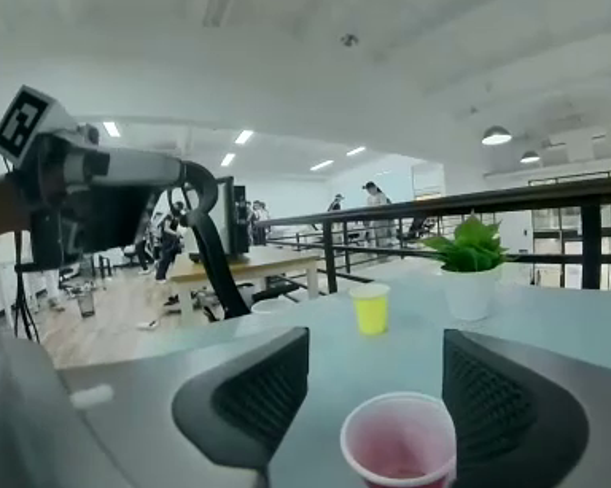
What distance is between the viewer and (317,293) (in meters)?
1.494

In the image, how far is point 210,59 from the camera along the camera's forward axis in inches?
97.29

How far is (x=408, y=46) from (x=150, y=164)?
428.2 centimetres

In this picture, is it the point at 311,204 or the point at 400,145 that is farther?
the point at 311,204

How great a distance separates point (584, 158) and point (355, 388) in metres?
6.780

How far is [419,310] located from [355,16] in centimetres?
364.2

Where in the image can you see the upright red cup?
(401, 463)

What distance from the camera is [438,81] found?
353.1cm

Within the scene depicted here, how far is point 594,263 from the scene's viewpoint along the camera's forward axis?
0.378 m

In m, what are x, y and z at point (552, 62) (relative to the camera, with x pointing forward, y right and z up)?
(1.957, 3.946, 3.052)

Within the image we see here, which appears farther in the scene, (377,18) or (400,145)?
(400,145)

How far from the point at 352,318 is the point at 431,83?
5.075 m

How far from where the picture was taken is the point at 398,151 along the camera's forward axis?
4077 millimetres

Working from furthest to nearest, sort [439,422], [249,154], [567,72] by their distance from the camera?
1. [249,154]
2. [567,72]
3. [439,422]

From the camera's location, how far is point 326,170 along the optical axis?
5.965 metres

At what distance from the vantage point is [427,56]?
9.594ft

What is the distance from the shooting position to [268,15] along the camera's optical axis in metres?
2.378

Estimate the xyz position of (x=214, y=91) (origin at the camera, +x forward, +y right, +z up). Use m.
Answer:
(2.604, -1.184, 1.765)
